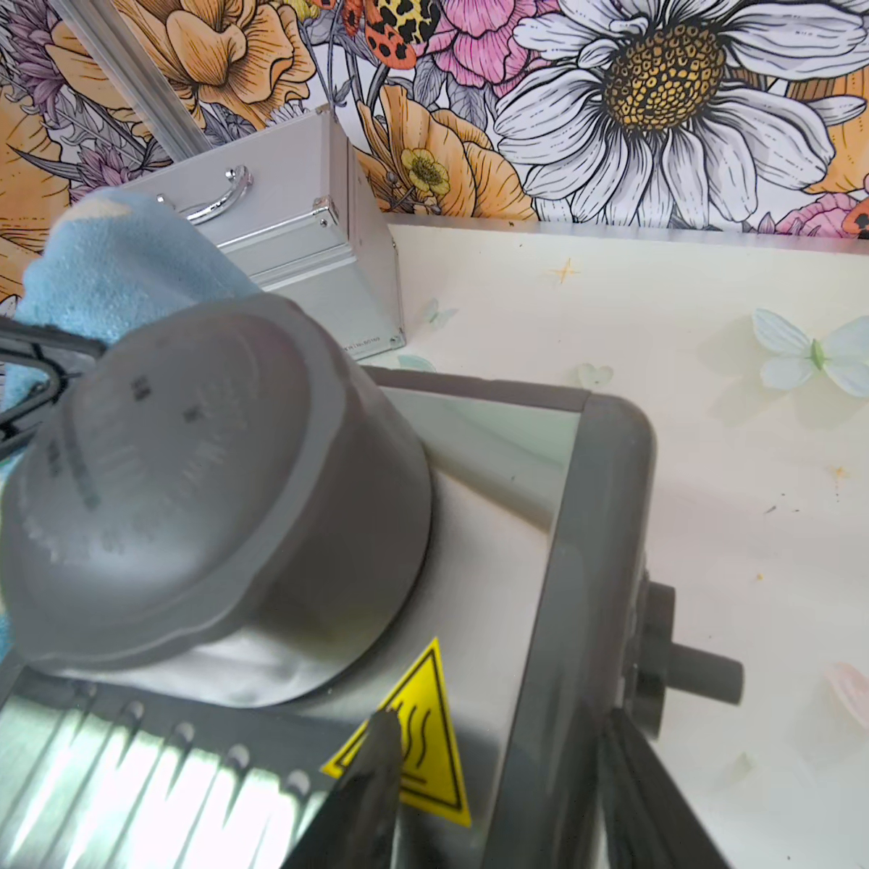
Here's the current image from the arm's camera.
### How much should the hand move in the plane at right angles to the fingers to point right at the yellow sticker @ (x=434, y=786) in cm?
You'd go 1.3 cm to the left and 0.4 cm down.

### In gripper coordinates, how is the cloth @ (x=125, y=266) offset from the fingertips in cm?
Estimate: 12.1 cm to the left, 6.9 cm up and 10.0 cm forward.

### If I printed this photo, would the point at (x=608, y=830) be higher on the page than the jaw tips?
No.

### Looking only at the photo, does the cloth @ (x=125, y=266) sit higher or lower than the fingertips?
In the photo, the cloth @ (x=125, y=266) appears higher than the fingertips.

